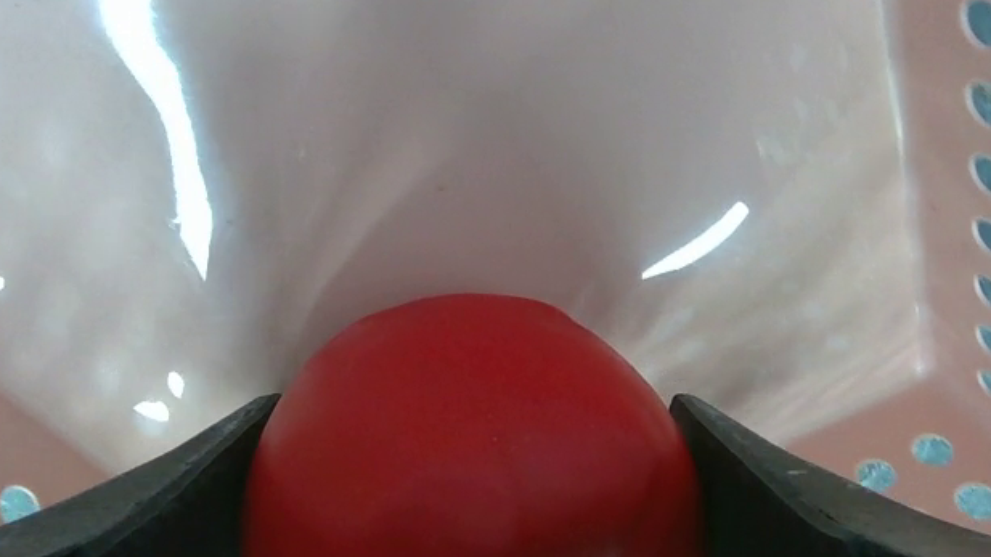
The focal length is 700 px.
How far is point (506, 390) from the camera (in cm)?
11.0
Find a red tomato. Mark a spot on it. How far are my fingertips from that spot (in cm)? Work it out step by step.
Where the fingertips would meet: pixel (479, 408), depth ~ 14.9 cm
Red tomato: pixel (474, 495), depth ~ 9.8 cm
Ahead = object depth - fingertip depth = 9.8 - 14.9 = -5.1 cm
Right of the fingertips ~ 0.0 cm
Down from the fingertips ~ 0.6 cm
Total distance = sqrt(ahead**2 + right**2 + down**2) = sqrt((-5.1)**2 + 0.0**2 + 0.6**2) = 5.1 cm
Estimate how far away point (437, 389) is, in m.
0.110
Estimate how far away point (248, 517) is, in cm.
11.3
